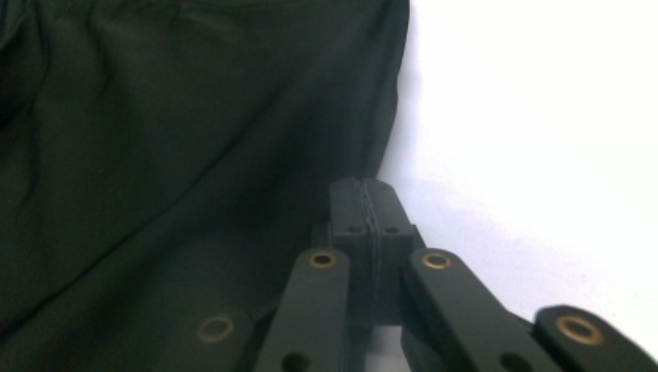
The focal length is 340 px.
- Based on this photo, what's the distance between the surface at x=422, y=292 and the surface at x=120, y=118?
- roughly 18.1 cm
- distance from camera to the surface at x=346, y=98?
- roughly 17.0 cm
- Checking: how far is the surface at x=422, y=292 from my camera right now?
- roughly 6.3 cm
